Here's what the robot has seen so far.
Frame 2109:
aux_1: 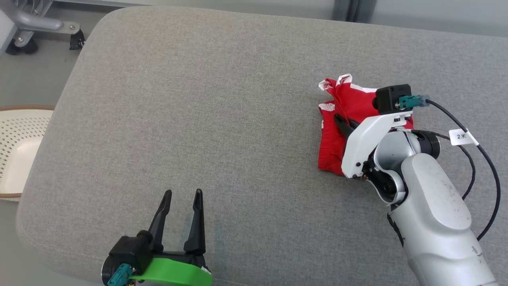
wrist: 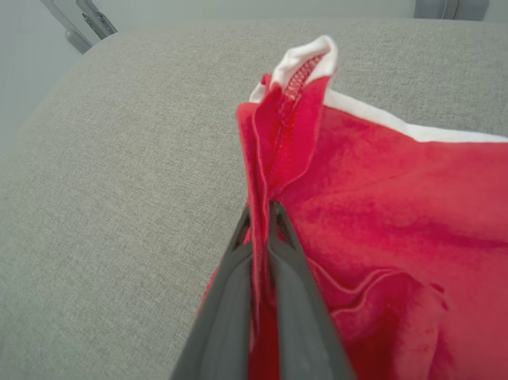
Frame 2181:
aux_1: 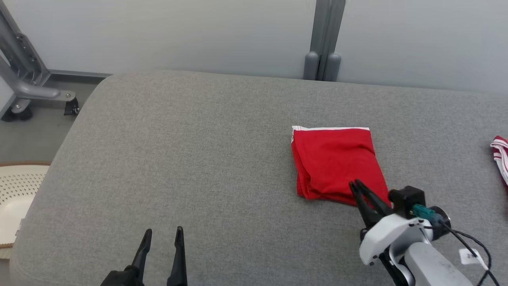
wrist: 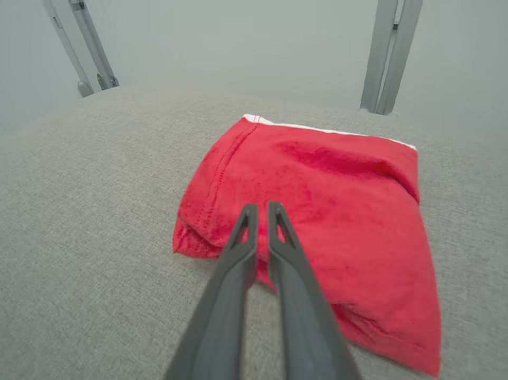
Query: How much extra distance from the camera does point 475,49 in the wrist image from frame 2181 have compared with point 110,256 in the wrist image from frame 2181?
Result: around 0.262 m
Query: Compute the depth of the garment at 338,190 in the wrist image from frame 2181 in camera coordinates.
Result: around 0.177 m
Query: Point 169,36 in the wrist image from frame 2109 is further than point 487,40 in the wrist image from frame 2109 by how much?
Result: around 0.149 m
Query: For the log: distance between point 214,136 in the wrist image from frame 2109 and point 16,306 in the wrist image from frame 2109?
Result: around 0.234 m
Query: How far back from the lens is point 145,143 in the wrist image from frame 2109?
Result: around 0.245 m
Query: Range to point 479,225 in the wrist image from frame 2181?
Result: around 0.189 m
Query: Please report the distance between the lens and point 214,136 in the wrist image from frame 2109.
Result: around 0.220 m
